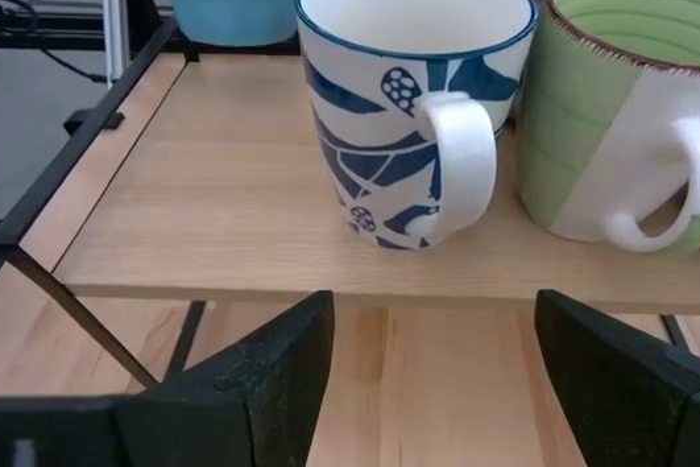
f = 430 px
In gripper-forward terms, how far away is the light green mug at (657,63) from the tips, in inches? About 1.9in.
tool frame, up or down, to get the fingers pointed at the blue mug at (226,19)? Up.
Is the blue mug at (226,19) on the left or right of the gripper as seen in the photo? Left.
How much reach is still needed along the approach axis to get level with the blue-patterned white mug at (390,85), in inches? About 1.8in.
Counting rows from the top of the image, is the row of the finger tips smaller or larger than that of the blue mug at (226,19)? Larger.
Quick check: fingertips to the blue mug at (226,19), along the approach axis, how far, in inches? About 7.0in.
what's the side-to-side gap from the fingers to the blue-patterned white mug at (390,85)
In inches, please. Left: 0.5in.
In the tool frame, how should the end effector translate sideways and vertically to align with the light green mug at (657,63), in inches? Right: 2.8in; up: 2.3in.
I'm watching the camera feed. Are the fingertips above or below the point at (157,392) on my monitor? Above.
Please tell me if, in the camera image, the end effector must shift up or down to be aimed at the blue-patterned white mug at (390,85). Up.
